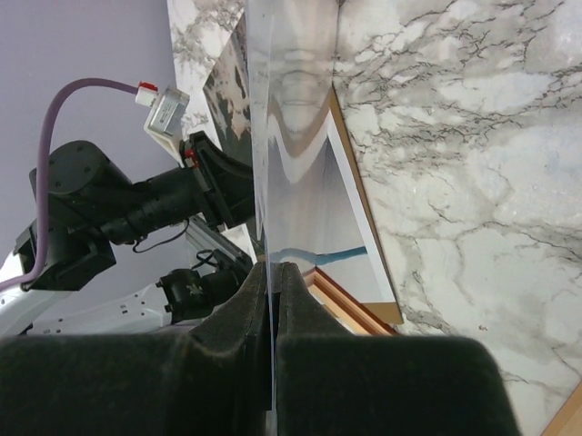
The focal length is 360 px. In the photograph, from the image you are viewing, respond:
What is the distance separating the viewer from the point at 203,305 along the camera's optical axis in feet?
2.029

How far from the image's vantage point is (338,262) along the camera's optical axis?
42.5 centimetres

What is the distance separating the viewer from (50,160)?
1.041 ft

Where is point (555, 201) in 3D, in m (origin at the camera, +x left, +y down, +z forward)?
(-0.170, -0.012, 0.230)

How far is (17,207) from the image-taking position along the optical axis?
2.292 feet

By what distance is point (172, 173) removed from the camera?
0.378 metres

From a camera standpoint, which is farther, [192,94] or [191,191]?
[192,94]

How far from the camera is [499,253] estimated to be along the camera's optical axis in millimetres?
267

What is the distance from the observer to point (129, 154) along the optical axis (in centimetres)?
78.7

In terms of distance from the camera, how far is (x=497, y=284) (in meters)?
0.274

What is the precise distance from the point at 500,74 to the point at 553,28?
3.6 centimetres

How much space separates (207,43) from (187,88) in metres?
0.143

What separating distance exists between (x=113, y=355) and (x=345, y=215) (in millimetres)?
369

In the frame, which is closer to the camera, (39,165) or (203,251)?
(39,165)

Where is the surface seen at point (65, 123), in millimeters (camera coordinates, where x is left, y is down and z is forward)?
(454, -191, 701)

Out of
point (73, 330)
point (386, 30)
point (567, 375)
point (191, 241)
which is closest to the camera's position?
point (567, 375)

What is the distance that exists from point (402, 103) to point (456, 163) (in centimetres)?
7.2

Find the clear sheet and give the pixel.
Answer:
[291, 136]
